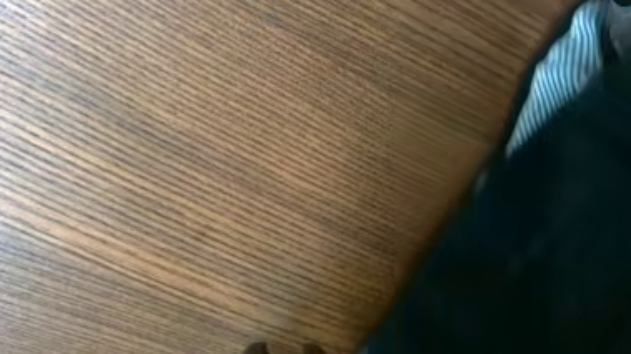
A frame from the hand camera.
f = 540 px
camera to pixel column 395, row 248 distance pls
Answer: Depth: 20.2 cm.
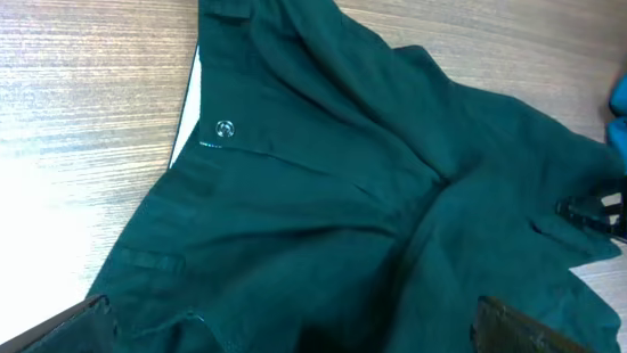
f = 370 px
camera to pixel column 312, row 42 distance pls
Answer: Depth: 33.1 cm.
